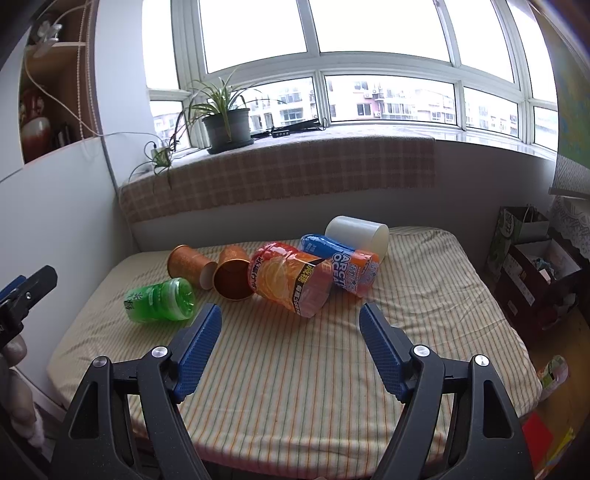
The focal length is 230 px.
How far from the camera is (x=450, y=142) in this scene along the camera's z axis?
0.424 meters

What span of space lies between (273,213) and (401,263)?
1.107 ft

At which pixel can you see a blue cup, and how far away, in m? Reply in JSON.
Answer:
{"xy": [341, 264], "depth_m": 0.304}

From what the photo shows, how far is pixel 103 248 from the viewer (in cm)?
52.2

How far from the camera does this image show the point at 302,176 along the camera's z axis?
51.8 centimetres

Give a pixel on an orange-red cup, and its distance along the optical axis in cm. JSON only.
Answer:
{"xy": [290, 279], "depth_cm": 26.9}

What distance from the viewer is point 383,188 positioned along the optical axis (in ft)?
1.670

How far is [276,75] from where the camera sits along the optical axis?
0.968 meters

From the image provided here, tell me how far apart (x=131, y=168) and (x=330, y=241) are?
73.5cm

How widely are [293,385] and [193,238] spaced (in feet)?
1.746

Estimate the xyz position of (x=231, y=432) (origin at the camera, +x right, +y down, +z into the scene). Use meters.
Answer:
(-0.060, 0.191, 0.169)

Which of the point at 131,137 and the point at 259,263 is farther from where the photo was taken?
the point at 131,137

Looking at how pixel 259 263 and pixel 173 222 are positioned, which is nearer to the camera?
pixel 259 263

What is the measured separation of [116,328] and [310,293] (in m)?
0.360

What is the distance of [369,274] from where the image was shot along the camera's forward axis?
304 millimetres

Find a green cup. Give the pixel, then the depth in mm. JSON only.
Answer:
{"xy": [160, 300], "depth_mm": 286}

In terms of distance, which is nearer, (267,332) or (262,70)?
(267,332)

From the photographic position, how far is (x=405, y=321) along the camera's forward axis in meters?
0.256

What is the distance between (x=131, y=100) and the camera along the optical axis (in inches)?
22.16

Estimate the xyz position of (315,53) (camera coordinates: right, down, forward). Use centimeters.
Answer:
(13.1, -101.9, 88.2)

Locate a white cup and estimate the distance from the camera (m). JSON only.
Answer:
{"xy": [358, 236], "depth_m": 0.338}
